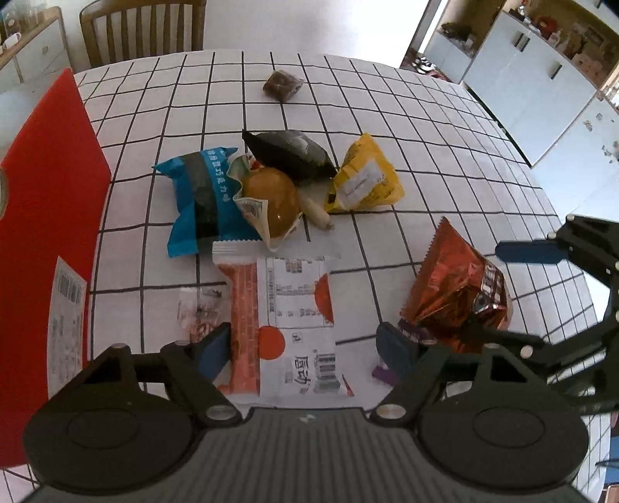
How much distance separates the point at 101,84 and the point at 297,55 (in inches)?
9.99

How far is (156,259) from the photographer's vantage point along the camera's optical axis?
0.546ft

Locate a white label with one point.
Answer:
(364, 178)

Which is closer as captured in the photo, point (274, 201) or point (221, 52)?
point (274, 201)

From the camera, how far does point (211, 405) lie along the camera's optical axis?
6.1 cm

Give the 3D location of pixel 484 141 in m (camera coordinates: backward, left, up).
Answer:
(-0.316, -0.241, 0.158)

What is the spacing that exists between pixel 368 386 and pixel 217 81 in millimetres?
312

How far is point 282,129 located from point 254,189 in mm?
115

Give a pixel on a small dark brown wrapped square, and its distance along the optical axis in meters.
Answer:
[284, 85], 0.240 meters

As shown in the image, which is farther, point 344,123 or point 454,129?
point 454,129

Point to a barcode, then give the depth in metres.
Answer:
(327, 367), 0.136 metres

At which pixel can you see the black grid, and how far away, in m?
(387, 116), 0.281 m

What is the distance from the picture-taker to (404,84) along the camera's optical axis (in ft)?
1.091

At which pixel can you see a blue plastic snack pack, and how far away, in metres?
[201, 197], 0.159 metres

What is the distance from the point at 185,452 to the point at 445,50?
282.9 cm

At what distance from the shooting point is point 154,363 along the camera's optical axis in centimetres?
8.0

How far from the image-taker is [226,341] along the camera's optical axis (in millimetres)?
127

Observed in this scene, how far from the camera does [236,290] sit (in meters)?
0.144

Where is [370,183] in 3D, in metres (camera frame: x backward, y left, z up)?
(-0.191, -0.044, 0.051)

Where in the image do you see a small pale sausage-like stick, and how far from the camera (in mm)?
[317, 211], 193 mm

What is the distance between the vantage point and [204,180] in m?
0.161

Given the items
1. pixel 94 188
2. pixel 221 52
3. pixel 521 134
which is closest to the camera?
pixel 94 188

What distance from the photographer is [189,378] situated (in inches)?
2.85
